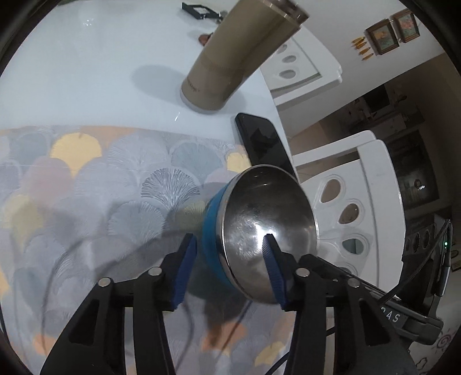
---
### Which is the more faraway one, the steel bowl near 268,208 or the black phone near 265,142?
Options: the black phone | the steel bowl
the black phone

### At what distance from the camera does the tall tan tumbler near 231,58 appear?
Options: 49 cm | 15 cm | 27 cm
15 cm

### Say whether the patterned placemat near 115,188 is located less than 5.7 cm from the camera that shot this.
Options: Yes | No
No

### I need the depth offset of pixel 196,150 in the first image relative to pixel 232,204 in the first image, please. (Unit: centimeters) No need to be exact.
3 cm

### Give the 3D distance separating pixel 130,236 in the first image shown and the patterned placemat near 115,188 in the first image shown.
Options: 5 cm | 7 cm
5 cm

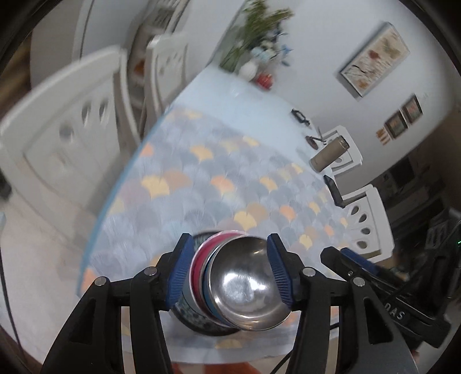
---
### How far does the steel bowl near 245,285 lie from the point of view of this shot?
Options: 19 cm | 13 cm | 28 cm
19 cm

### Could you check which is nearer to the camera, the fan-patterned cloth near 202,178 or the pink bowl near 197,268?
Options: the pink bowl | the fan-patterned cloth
the pink bowl

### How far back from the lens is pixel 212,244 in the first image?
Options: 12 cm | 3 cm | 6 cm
12 cm

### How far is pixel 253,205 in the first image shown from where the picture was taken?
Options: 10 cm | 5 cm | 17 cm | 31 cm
17 cm

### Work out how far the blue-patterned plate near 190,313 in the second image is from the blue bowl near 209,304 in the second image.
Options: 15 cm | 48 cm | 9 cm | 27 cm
9 cm

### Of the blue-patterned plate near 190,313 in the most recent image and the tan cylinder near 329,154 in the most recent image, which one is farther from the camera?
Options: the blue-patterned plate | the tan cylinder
the tan cylinder

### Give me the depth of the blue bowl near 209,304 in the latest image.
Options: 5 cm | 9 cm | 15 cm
15 cm

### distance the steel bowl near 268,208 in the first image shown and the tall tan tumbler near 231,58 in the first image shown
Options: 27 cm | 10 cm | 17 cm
17 cm

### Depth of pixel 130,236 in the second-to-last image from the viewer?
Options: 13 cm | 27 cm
13 cm

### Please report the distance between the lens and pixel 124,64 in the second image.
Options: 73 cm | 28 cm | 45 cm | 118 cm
28 cm

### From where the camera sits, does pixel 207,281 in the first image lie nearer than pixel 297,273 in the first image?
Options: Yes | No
No

